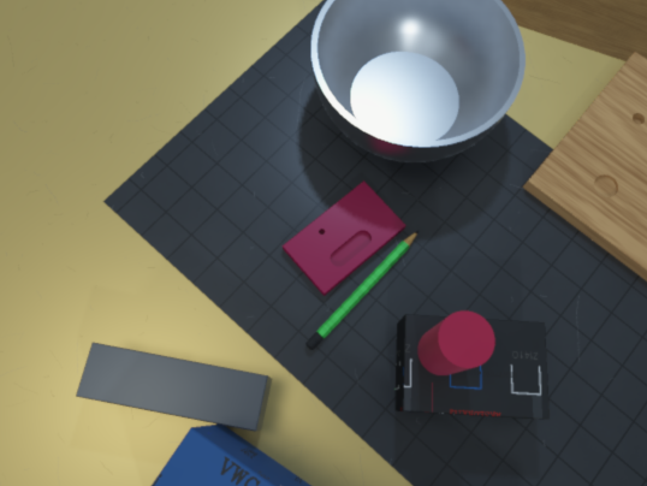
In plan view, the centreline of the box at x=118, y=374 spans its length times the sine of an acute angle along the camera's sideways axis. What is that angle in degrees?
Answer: ~81°
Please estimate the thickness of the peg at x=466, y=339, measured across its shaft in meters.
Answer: ~0.03 m
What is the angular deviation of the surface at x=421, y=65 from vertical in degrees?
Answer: ~90°
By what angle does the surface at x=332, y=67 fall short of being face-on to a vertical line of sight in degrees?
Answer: ~57°
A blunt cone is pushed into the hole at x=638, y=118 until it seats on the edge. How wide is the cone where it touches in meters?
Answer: ~0.01 m
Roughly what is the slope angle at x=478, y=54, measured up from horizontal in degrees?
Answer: ~59°
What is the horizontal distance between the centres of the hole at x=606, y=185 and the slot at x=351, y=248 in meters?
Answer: ~0.21 m
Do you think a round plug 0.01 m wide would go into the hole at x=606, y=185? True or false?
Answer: True
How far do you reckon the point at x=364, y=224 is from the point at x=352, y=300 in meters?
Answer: ~0.06 m
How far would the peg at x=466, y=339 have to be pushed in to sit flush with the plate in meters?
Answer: ~0.06 m
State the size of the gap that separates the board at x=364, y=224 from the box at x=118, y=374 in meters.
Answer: ~0.07 m
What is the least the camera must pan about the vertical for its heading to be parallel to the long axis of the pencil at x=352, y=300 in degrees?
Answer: ~42°
